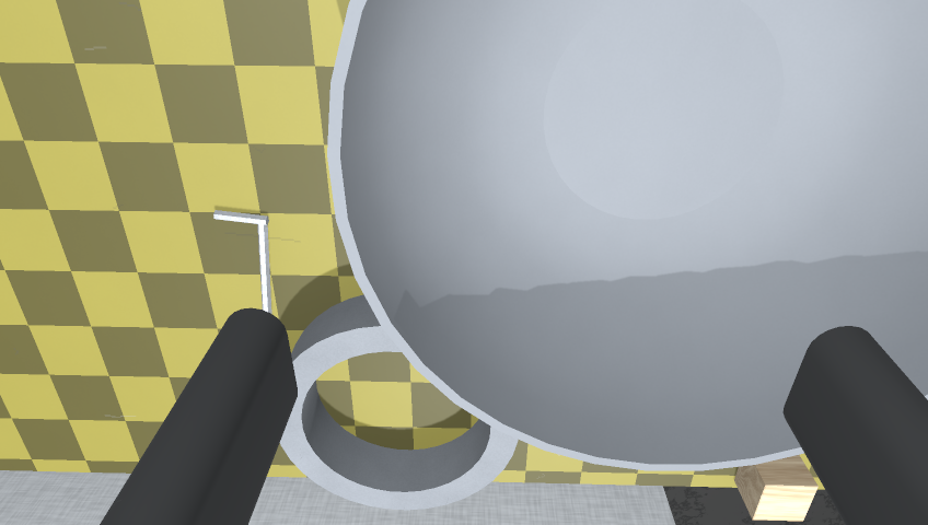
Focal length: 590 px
- What is the fingertip distance to the hex key, in cm? No need to be exact.
- 16cm
- Which way must you shift to be aligned with the block: left or right?
- right
- Please say whether the roll of tape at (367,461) lies to the right of the robot's hand. True or false?
- false
- Left of the end effector or right of it, where's the bowl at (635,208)?
- right
- Ignoring left-right and up-down, how far ahead of the fingers along the tool axis is the bowl, in cm? No need to be exact.
- 12cm
- How far is the point at (160,336) from my fingertips, in cm? No need to be exact.
- 21cm
- Please check if the fingers are aligned to the point at (590,86) within 4cm. True or false?
- true
